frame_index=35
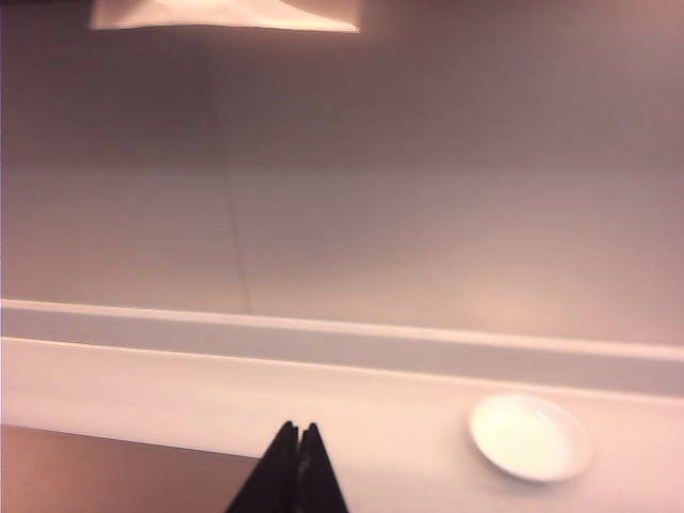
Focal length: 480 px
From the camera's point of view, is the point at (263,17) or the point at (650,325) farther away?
The point at (650,325)
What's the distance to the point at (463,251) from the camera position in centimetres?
50.6 centimetres
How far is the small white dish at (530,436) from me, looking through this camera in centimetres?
46.0 centimetres
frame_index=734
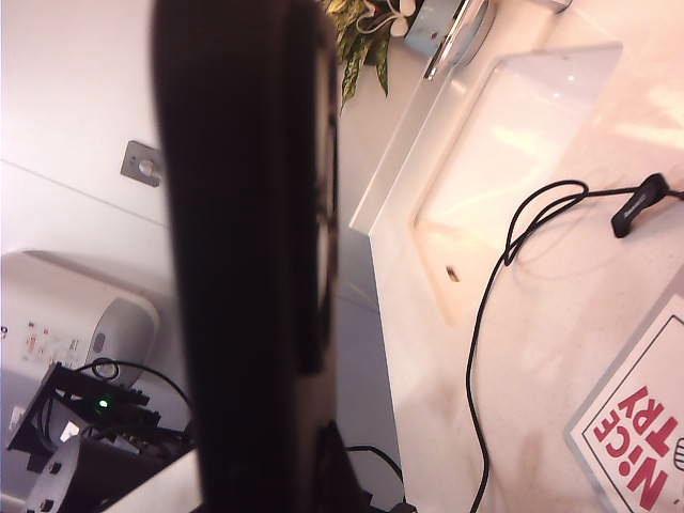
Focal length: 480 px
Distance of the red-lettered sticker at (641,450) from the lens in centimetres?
21.6 centimetres
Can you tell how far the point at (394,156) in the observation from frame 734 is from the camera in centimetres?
114.8 centimetres
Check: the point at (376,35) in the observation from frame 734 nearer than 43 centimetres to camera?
No
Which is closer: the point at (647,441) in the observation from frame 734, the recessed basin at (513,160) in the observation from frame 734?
The point at (647,441) in the observation from frame 734
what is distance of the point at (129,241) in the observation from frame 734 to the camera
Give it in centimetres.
118.5 centimetres
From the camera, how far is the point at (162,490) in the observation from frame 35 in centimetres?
40.2 centimetres
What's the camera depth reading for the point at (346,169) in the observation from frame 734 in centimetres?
116.3 centimetres
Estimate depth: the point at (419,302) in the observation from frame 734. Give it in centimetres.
65.4 centimetres
